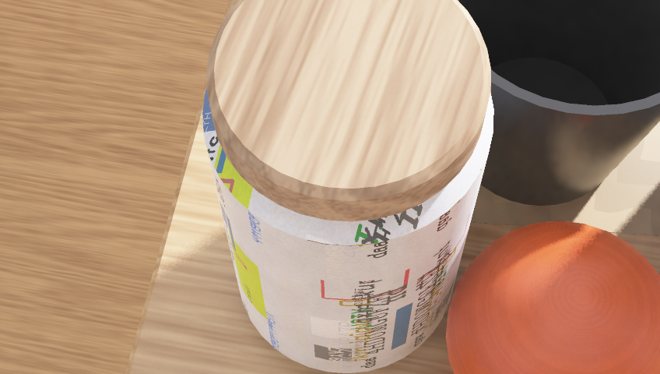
distant one of the spot at (605, 212), the jar at (347, 168) - the spot at (605, 212)
the spot at (539, 11) depth value - 38.2 cm
viewer distance to the spot at (585, 253) - 30.5 cm
viewer distance to the spot at (559, 227) - 31.7 cm
the spot at (528, 112) distance to camera - 30.7 cm
the spot at (320, 199) camera range - 24.2 cm
estimated 3D distance, the spot at (13, 6) to the jar at (347, 168) - 126.8 cm
depth at the spot at (13, 6) - 142.1 cm
